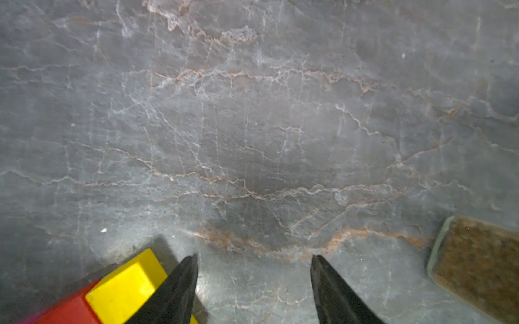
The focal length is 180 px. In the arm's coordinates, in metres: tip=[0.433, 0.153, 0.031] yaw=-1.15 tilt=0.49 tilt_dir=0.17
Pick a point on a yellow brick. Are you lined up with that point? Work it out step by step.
Yellow brick: pixel (126, 283)
Where the gripper would land: (251, 247)
Offset right in the picture: about -0.065 m
Offset up in the picture: about -0.009 m
Picture right, in the arm's axes = (cos(yaw), sin(yaw)) = (cos(-1.15), sin(-1.15)) = (0.408, -0.913)
Picture up, in the arm's axes = (-sin(yaw), cos(yaw)) = (0.913, 0.408)
Move = offset right * picture right + offset up * picture up = -0.065 * (0.408, -0.913) + (-0.009) * (0.913, 0.408) = (-0.035, 0.056) m
Target = tip + move = (0.433, 0.153) + (-0.035, 0.056) = (0.398, 0.209) m
Length of the move = sqrt((-0.035)^2 + 0.056^2) = 0.066 m
Lined up (within 0.02 m)? 0.066 >= 0.02, so no
